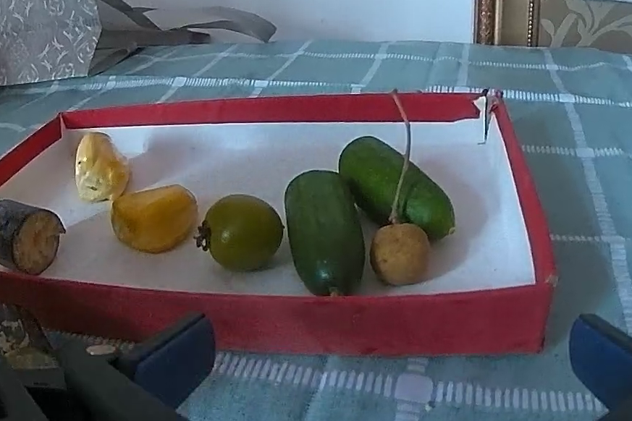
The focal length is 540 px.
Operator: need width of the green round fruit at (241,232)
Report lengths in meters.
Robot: 0.037 m
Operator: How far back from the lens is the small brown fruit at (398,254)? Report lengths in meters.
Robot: 0.221 m
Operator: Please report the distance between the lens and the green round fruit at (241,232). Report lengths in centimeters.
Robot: 23.0 cm
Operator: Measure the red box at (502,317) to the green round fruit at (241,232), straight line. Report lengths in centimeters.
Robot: 11.8 cm
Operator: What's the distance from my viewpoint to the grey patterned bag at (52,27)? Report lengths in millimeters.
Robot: 516 mm
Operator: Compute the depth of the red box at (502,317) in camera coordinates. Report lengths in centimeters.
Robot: 18.1 cm
